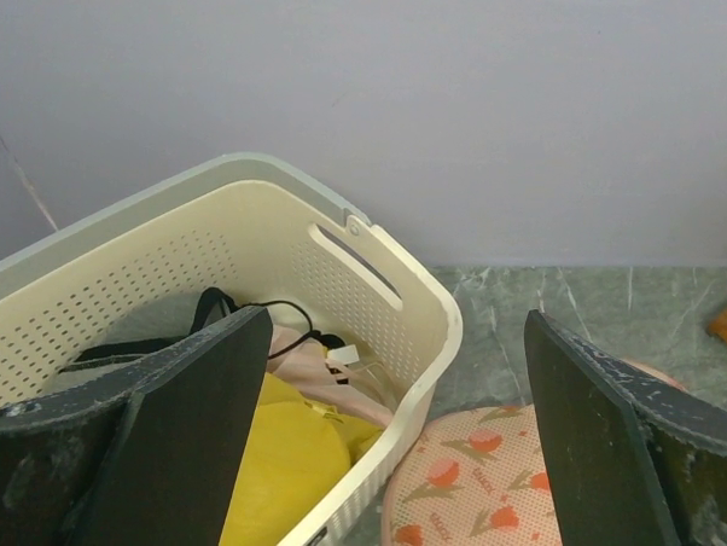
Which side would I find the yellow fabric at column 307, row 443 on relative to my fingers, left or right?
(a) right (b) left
(b) left
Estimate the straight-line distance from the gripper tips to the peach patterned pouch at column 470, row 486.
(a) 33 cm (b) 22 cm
(a) 33 cm
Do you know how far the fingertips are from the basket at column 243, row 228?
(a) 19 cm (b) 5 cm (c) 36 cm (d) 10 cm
(c) 36 cm
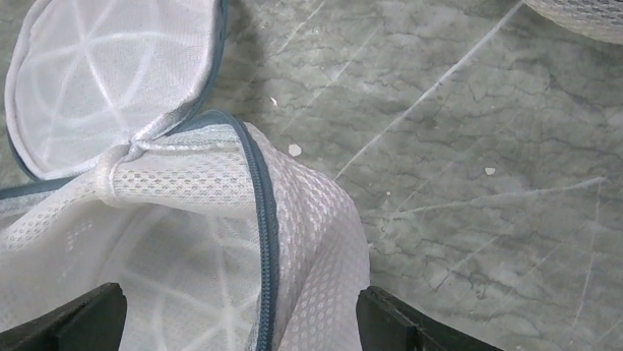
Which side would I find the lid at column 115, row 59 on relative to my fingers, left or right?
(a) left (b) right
(a) left
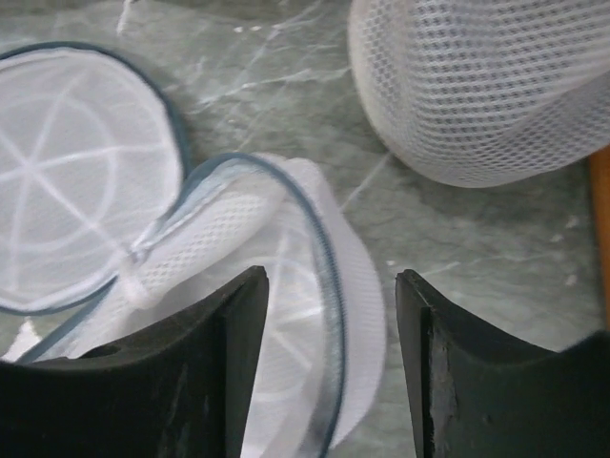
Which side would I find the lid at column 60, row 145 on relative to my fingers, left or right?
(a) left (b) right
(a) left
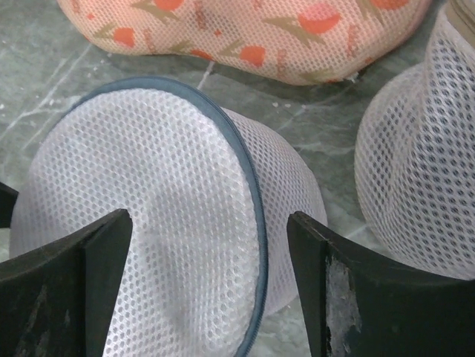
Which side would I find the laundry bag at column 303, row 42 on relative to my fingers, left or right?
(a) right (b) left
(a) right
